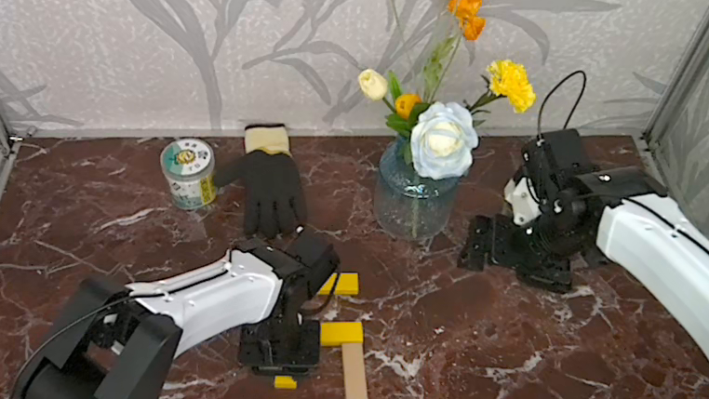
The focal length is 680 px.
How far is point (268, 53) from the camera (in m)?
1.148
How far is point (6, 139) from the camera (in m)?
1.241
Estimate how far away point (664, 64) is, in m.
1.169
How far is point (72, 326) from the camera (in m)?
0.517
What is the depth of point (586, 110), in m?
1.250
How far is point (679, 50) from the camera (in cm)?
114.5
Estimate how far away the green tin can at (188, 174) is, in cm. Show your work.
Real span ≈ 12.1 cm
Endpoints: (183, 137), (194, 210)
Span in the image = sqrt((194 - 183)^2 + (210 - 137)^2) = 74 px
Depth = focal length * real span / span in the image = 680 * 12.1 / 74 = 111.2 cm
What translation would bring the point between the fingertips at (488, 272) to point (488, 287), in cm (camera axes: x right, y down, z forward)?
3.9, 4.0, 13.8
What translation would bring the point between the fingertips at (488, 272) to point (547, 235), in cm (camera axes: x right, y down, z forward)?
2.2, -5.7, -15.6
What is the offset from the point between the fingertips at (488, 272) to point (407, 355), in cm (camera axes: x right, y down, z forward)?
-9.7, 12.5, 6.3
